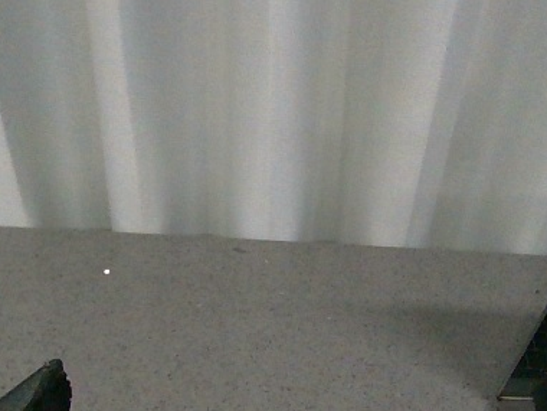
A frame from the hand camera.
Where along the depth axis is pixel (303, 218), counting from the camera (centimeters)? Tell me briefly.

Looks like 63.6cm.

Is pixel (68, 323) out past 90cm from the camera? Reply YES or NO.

NO

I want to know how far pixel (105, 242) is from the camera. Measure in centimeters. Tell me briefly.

Looks like 61.4cm.

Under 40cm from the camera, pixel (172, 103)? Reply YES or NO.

NO

